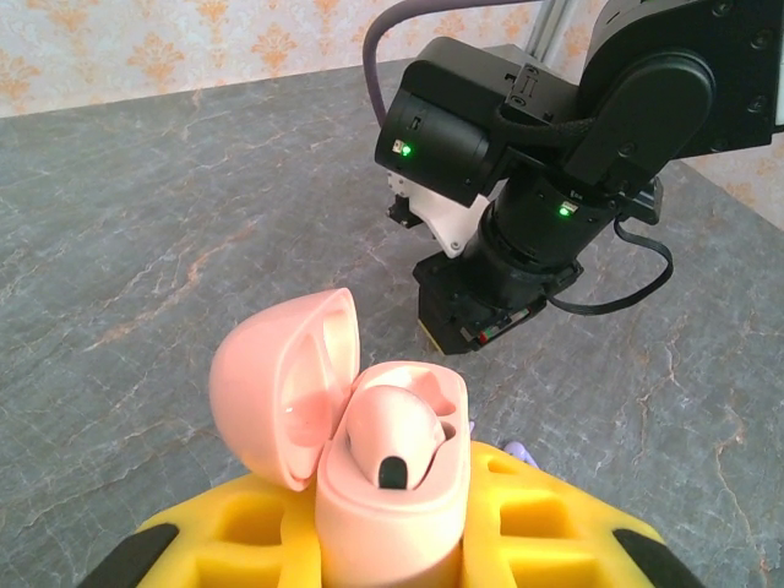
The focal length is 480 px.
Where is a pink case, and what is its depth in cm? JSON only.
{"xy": [287, 382], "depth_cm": 6.8}
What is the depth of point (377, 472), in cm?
6.0
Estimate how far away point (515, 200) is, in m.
0.252
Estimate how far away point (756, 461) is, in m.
0.380
